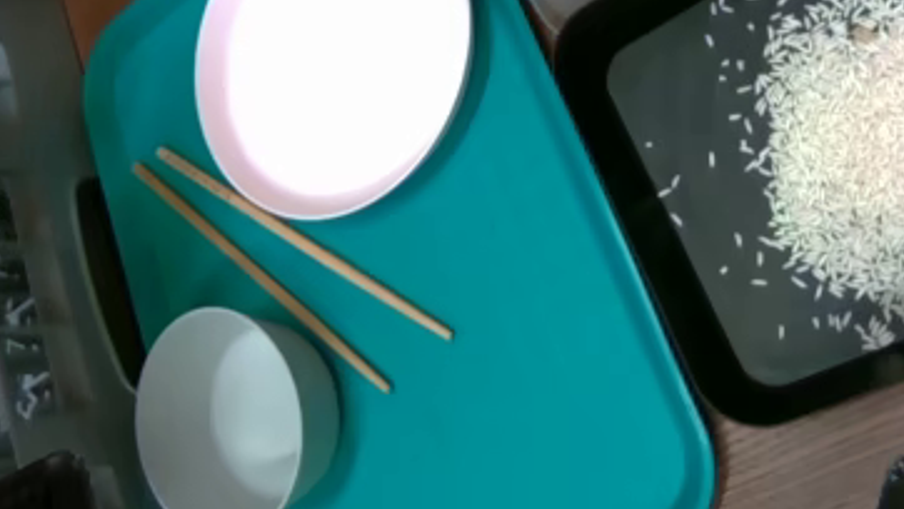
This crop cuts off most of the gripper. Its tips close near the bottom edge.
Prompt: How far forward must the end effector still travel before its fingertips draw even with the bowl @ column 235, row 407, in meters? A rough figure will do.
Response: 0.30

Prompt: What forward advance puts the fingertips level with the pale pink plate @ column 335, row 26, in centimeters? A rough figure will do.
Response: 38

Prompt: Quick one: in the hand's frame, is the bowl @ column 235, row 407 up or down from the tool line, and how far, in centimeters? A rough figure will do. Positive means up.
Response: -23

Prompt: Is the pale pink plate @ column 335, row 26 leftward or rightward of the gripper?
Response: left

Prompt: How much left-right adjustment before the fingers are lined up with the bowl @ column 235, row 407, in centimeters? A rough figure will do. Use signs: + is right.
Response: -14

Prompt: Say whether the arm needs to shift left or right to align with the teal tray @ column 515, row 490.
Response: right

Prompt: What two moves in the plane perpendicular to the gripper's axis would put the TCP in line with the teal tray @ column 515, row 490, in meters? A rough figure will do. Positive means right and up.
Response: (0.01, -0.22)

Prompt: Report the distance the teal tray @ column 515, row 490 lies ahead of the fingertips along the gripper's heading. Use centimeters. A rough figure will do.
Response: 22

